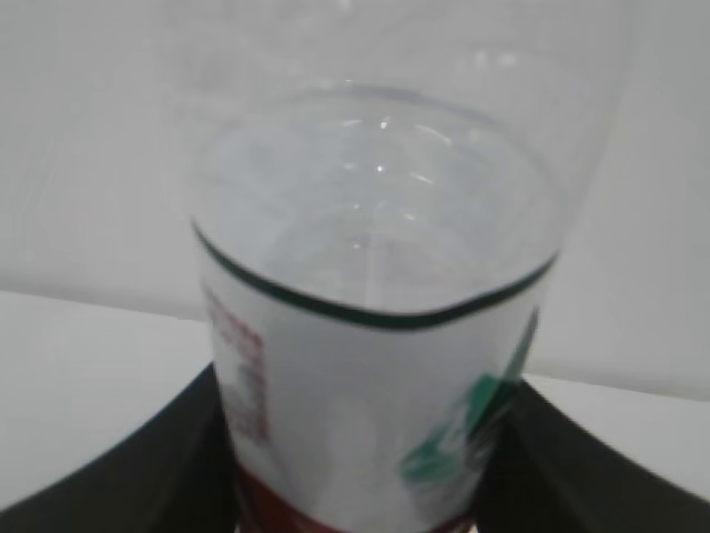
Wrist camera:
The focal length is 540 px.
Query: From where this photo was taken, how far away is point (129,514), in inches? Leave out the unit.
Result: 2.4
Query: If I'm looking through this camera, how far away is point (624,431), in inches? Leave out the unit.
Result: 14.1
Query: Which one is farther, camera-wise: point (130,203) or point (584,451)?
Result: point (130,203)
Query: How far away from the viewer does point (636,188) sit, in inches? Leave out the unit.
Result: 13.4
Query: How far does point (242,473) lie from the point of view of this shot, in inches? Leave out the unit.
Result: 4.0
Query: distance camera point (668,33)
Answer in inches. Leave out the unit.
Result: 11.7
